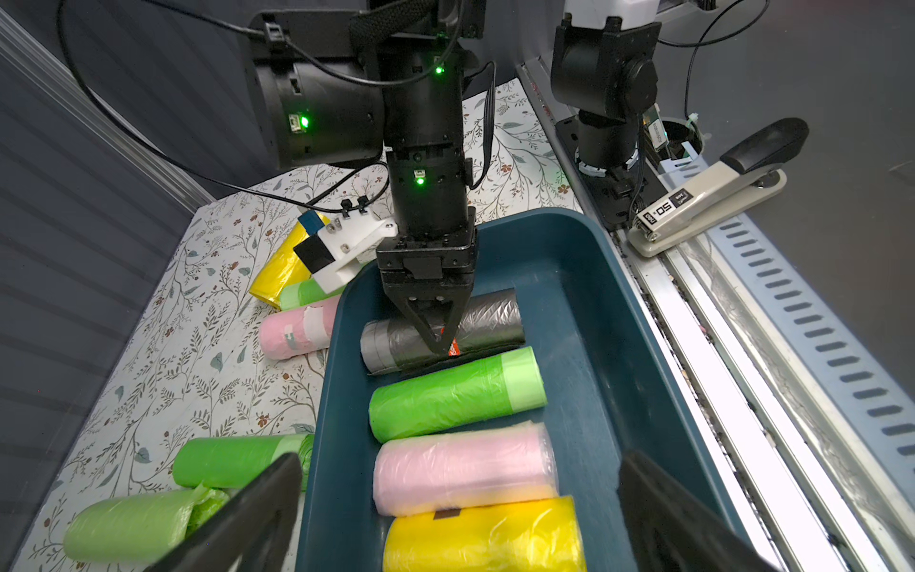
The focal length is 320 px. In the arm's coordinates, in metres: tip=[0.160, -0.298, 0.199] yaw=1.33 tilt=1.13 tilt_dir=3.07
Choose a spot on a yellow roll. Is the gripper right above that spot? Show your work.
Yellow roll: pixel (519, 537)
Spot straight below the gripper: (530, 502)
Error right in the image ≈ -0.007 m
Error up in the image ≈ -0.017 m
Image right, in the arm's axes = (cos(yaw), sin(yaw)) = (cos(1.33), sin(1.33)) = (0.238, 0.971)
Image up, in the arm's axes = (-sin(yaw), cos(yaw)) = (-0.971, 0.238)
Move = error right × image right + error up × image up = -0.007 × (0.238, 0.971) + (-0.017) × (-0.971, 0.238) = (0.015, -0.011) m
Goal = tip + move = (0.160, -0.298) + (0.015, -0.011) = (0.175, -0.309) m
Distance to move = √(0.015² + (-0.011)²) = 0.019 m
Lined up (within 0.02 m)? 0.019 < 0.02, so yes
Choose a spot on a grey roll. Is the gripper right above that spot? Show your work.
Grey roll: pixel (395, 350)
Spot straight below the gripper: (530, 502)
Error right in the image ≈ -0.102 m
Error up in the image ≈ 0.108 m
Image right, in the arm's axes = (cos(yaw), sin(yaw)) = (cos(1.33), sin(1.33)) = (0.238, 0.971)
Image up, in the arm's axes = (-sin(yaw), cos(yaw)) = (-0.971, 0.238)
Move = error right × image right + error up × image up = -0.102 × (0.238, 0.971) + 0.108 × (-0.971, 0.238) = (-0.129, -0.073) m
Goal = tip + move = (0.160, -0.298) + (-0.129, -0.073) = (0.031, -0.371) m
Distance to move = √((-0.129)² + (-0.073)²) = 0.148 m
Lined up (within 0.02 m)? 0.148 ≥ 0.02, so no
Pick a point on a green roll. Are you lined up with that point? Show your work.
Green roll: pixel (491, 388)
Spot straight below the gripper: (530, 502)
Error right in the image ≈ -0.020 m
Error up in the image ≈ 0.070 m
Image right, in the arm's axes = (cos(yaw), sin(yaw)) = (cos(1.33), sin(1.33)) = (0.238, 0.971)
Image up, in the arm's axes = (-sin(yaw), cos(yaw)) = (-0.971, 0.238)
Move = error right × image right + error up × image up = -0.020 × (0.238, 0.971) + 0.070 × (-0.971, 0.238) = (-0.073, -0.003) m
Goal = tip + move = (0.160, -0.298) + (-0.073, -0.003) = (0.087, -0.301) m
Distance to move = √((-0.073)² + (-0.003)²) = 0.073 m
Lined up (within 0.02 m)? 0.073 ≥ 0.02, so no
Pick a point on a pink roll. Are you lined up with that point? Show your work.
Pink roll: pixel (465, 469)
Spot straight below the gripper: (530, 502)
Error right in the image ≈ -0.039 m
Error up in the image ≈ 0.017 m
Image right, in the arm's axes = (cos(yaw), sin(yaw)) = (cos(1.33), sin(1.33)) = (0.238, 0.971)
Image up, in the arm's axes = (-sin(yaw), cos(yaw)) = (-0.971, 0.238)
Move = error right × image right + error up × image up = -0.039 × (0.238, 0.971) + 0.017 × (-0.971, 0.238) = (-0.026, -0.034) m
Goal = tip + move = (0.160, -0.298) + (-0.026, -0.034) = (0.134, -0.332) m
Distance to move = √((-0.026)² + (-0.034)²) = 0.043 m
Lined up (within 0.02 m)? 0.043 ≥ 0.02, so no
